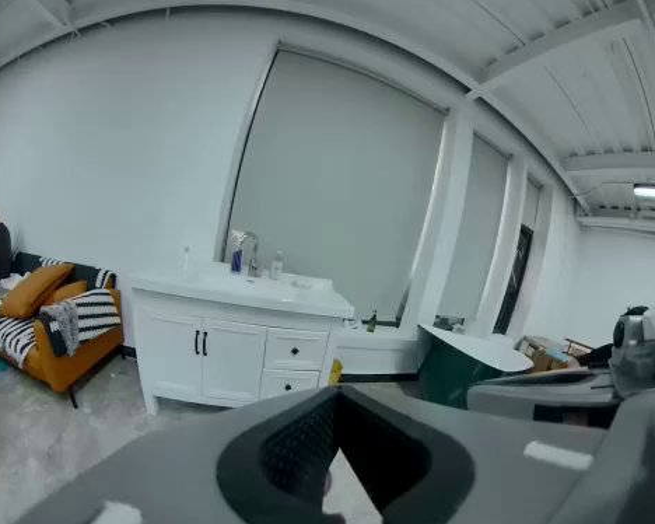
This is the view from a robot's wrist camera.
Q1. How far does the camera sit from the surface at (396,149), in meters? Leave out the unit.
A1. 1.65

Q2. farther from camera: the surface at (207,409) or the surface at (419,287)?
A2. surface at (419,287)

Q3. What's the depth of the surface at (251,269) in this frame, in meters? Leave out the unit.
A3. 1.23

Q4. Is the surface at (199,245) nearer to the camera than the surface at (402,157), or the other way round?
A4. surface at (199,245)

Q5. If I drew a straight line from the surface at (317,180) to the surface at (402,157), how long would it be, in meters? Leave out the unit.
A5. 0.78

